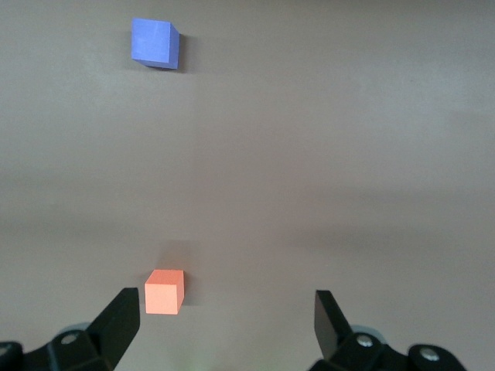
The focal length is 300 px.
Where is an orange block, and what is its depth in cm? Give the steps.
Pixel: (164, 291)
Edge pixels: (164, 270), (164, 314)
Size in pixels = 314 - 270 = 44 px
Actual size ≈ 8.3 cm
Depth = focal length * actual size / size in pixels = 300 * 8.3 / 44 = 56.6 cm
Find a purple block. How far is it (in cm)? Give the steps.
Pixel: (156, 42)
Edge pixels: (131, 41), (179, 46)
Size in pixels = sqrt((179 - 131)^2 + (46 - 41)^2) = 48 px
Actual size ≈ 7.8 cm
Depth = focal length * actual size / size in pixels = 300 * 7.8 / 48 = 48.8 cm
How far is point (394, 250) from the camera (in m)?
0.605
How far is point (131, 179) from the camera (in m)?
0.572
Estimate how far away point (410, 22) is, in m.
0.514
